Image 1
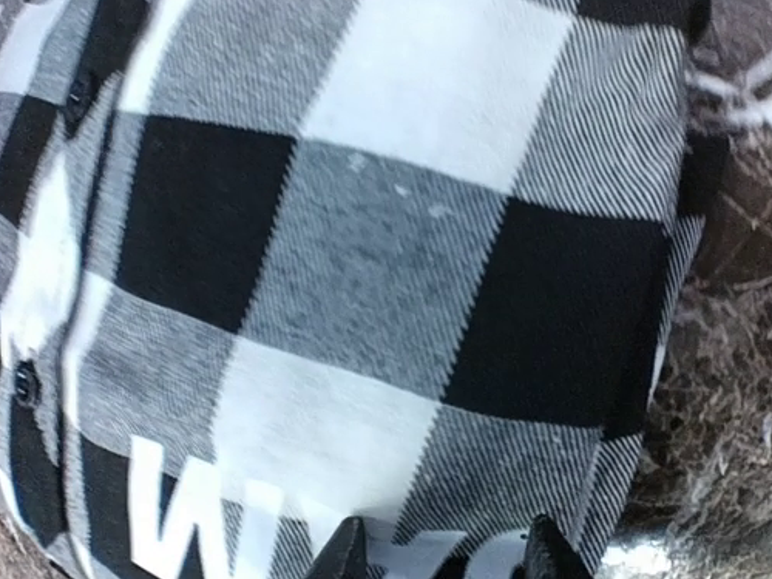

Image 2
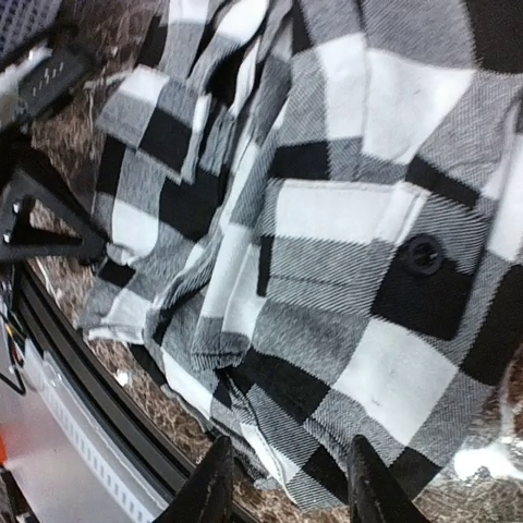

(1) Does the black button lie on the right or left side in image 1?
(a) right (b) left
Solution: (b)
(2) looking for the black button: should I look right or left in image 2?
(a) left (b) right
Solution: (b)
